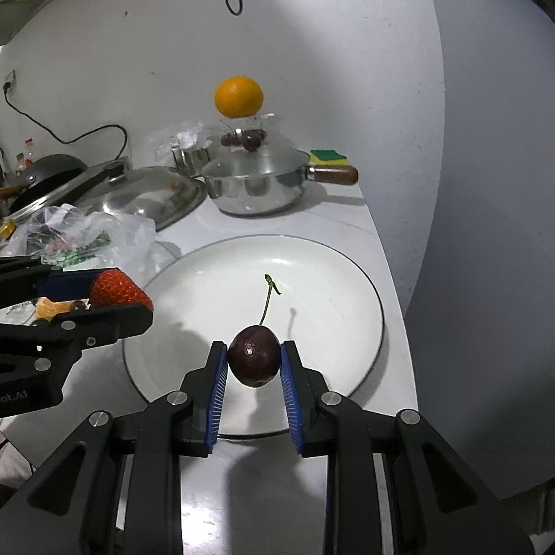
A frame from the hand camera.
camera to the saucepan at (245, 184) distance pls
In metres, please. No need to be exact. Depth: 0.32 metres.
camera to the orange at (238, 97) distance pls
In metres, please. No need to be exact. Depth: 0.40 metres.
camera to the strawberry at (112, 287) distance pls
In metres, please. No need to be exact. Depth: 0.13 metres.
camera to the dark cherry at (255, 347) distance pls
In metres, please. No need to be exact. Depth: 0.11 metres.
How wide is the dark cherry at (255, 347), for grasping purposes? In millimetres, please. The dark cherry at (255, 347): about 25 millimetres.
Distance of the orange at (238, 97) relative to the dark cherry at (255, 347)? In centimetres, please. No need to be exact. About 46 centimetres apart.
